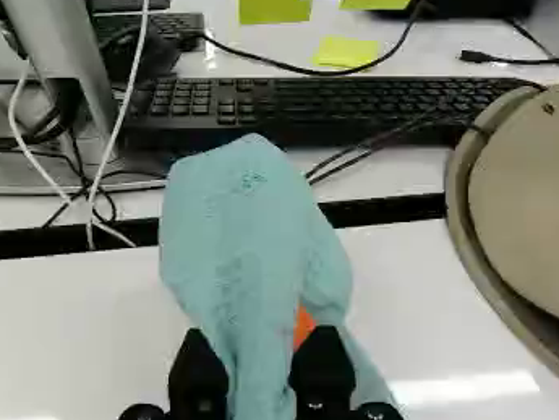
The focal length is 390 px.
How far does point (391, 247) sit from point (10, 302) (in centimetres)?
27.7

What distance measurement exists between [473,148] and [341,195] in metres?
0.13

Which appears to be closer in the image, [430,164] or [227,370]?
[227,370]

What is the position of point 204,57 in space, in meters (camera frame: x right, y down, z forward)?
(-0.100, -0.200, 0.530)

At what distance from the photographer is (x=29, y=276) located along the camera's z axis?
0.26 m

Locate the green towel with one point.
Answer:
(238, 227)

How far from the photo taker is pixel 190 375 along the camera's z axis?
115 millimetres

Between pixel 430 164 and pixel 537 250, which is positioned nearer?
pixel 537 250

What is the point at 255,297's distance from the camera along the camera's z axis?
0.395 ft

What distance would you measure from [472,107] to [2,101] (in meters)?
0.49

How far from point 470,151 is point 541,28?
1.142ft

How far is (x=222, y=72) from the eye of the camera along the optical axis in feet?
1.65

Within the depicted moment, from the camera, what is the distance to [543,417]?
0.21 metres

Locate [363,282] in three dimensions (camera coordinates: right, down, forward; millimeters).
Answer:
(60, 52, 277)

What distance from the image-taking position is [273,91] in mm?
410

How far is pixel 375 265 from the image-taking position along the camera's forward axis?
289 millimetres

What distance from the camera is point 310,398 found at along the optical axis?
123 millimetres

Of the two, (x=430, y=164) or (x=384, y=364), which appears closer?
(x=384, y=364)
